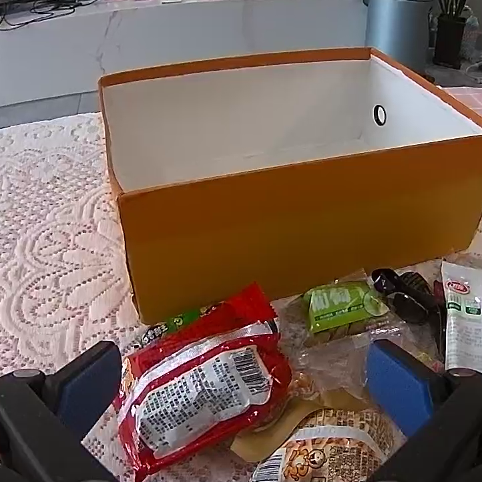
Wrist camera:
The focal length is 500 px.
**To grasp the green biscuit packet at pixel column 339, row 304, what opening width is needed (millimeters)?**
Around 27 millimeters across.

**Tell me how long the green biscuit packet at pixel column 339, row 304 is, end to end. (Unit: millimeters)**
around 45 millimeters

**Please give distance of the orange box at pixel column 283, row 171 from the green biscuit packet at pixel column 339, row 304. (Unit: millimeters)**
About 88 millimeters, straight-line.

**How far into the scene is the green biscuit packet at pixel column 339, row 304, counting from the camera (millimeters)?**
304 millimeters from the camera.

